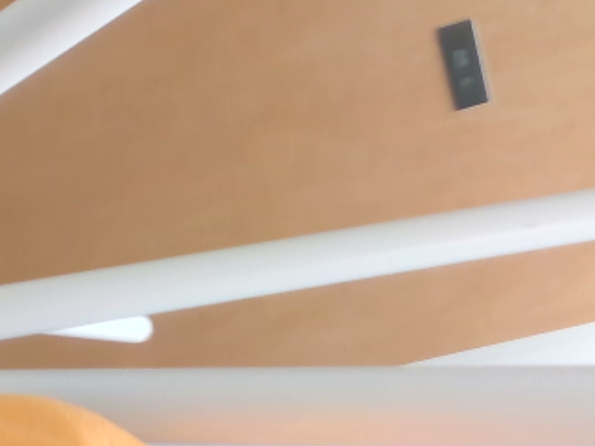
**Question:** Could you tell me how far apart pixel column 498, row 188 and pixel column 514, row 157 really are? Round it. Spell it out.
**Answer:** Four centimetres.

**Question:** Give the depth of pixel column 498, row 188 relative to the camera. Round it. Spell it out.
**Answer:** One hundred thirty-nine centimetres.

**Question:** Find the depth of pixel column 74, row 351. Round it. Spell it out.
**Answer:** One hundred thirty-eight centimetres.

